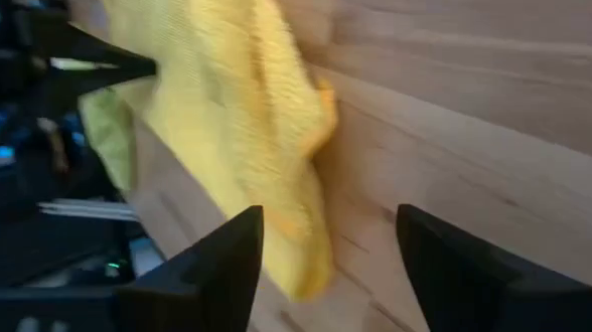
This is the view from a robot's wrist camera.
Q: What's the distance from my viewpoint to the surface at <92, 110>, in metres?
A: Approximately 0.398 metres
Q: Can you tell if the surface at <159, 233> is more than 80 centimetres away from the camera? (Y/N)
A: N
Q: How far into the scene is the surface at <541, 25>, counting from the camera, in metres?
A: Approximately 0.073 metres
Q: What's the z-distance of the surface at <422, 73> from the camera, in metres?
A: Approximately 0.098 metres
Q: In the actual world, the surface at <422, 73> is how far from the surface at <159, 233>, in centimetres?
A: Approximately 40.8 centimetres
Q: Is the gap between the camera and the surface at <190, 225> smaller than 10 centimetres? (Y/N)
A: N
